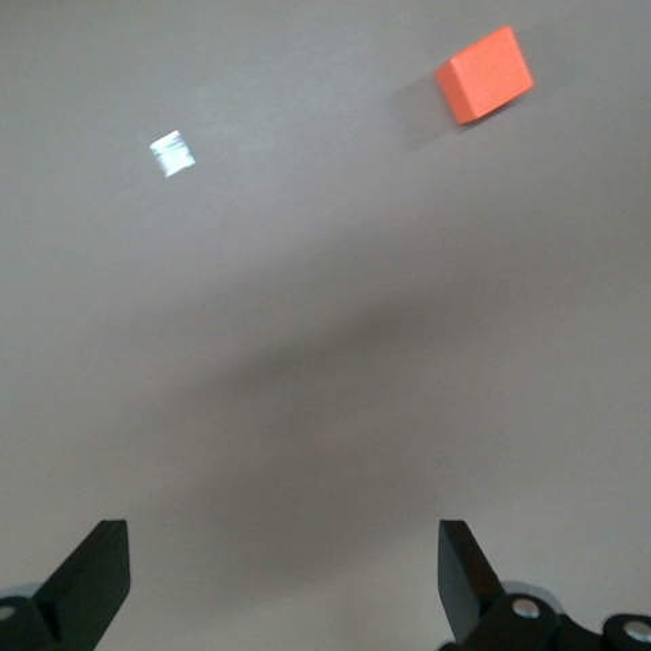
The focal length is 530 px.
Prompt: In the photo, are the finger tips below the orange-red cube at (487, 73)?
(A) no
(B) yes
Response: B

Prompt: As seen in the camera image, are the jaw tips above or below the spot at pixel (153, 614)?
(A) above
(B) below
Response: A

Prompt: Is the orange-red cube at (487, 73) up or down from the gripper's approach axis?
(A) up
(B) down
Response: A

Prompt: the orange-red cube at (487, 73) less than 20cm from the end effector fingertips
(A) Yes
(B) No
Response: B

